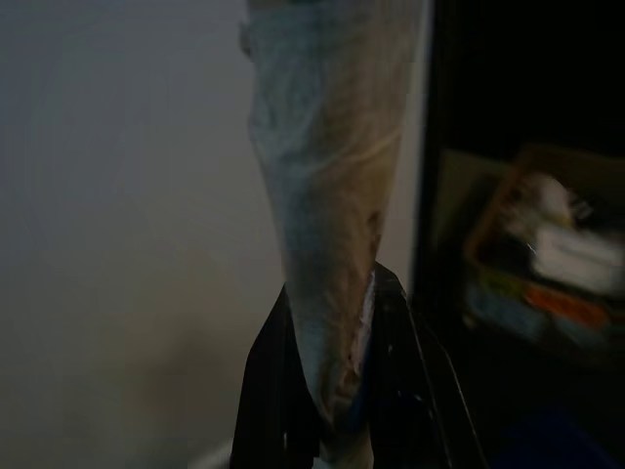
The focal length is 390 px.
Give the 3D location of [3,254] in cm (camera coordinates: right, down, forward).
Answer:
(-20.6, 1.2, 25.5)

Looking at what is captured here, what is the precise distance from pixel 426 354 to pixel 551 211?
2.826 feet

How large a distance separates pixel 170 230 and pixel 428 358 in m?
0.28

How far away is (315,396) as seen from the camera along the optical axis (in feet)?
0.21

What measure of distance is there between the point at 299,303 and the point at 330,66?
3.6cm

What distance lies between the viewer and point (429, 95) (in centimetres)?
35.8

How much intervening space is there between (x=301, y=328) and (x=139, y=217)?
0.869 feet

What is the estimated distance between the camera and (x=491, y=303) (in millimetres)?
729

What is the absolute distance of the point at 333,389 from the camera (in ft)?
0.21

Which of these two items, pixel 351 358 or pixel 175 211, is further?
pixel 175 211

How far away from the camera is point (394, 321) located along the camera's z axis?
0.230 ft

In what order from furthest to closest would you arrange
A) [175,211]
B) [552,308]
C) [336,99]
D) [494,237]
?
[494,237] → [552,308] → [175,211] → [336,99]

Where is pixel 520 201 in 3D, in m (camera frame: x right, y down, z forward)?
(0.468, -0.078, 0.859)

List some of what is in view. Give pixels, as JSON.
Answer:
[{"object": "pale handle", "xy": [326, 245]}]

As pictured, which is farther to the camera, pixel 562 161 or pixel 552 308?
pixel 562 161

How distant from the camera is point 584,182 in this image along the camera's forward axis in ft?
2.93

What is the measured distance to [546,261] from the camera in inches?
26.77

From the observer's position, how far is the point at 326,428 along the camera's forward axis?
6.8 cm
